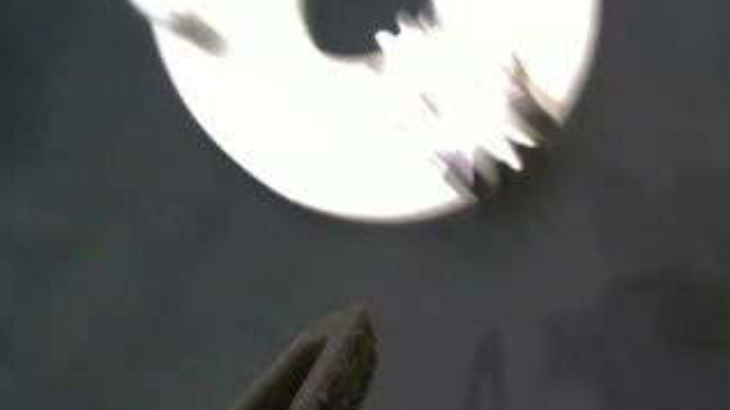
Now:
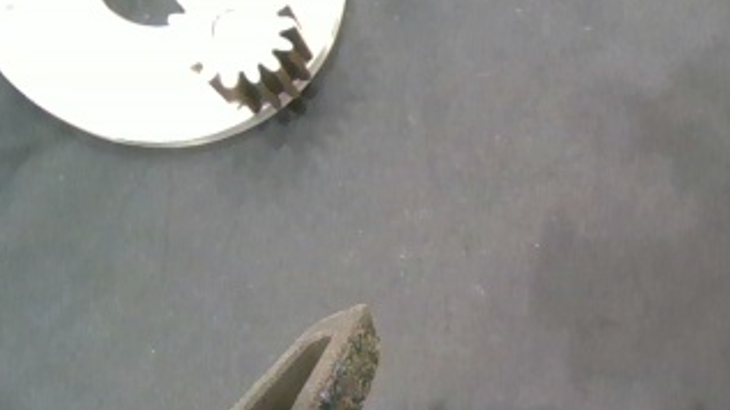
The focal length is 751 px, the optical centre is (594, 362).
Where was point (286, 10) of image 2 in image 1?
[522, 68]
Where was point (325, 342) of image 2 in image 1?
on the gripper
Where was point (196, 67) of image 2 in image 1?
[411, 140]
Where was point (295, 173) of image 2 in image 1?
[513, 262]
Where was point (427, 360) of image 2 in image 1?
out of view
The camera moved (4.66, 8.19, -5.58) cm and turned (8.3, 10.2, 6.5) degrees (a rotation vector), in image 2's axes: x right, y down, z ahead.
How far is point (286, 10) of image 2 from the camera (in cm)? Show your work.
In image 1: (522, 68)
Lens distortion: small
With the camera's turn undone = (522, 68) rotated by (-8.3, -10.2, -6.5) degrees = (363, 197)
Parallax in y = 197 − 10 = 187 px
Pixels from centre = 197 − 362 = -165 px
Depth = (focal length × move down − pixels from centre × move ahead) / parallax = (751 × 8.19 − (-165) × (-5.58)) / 187 = (6150.69 − 920.7) / 187 = 5229.99 / 187 = 28.0 cm
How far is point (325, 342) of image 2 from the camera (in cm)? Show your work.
In image 1: it moves with the camera, so can't triangulate
Depth by eye ≈ 11.5 cm
